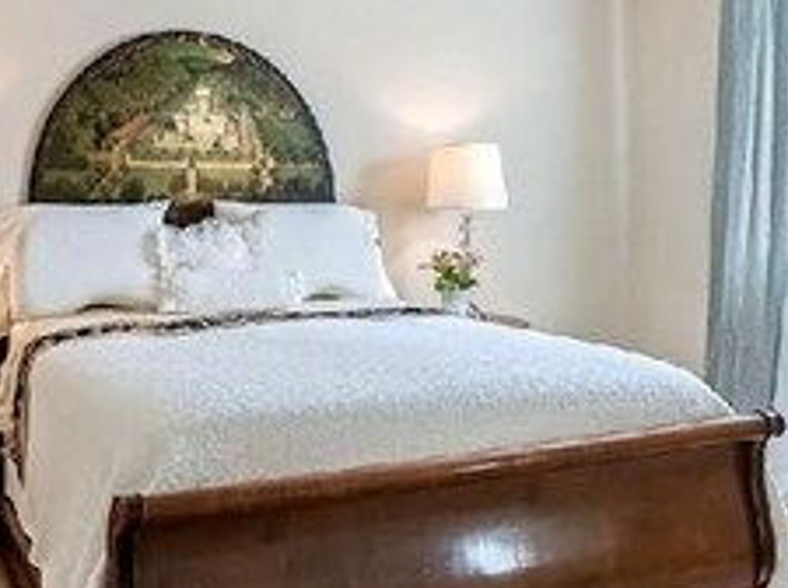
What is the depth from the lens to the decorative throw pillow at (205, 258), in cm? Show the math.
Opposite edges: (155, 254), (255, 254)
True span parallel to the image plane: about 34.6 cm
Apparent span = 255 - 155 = 100 px
Focal length: about 1050 px
Depth = focal length * true span / apparent span = 1050 * 34.6 / 100 = 363.3 cm
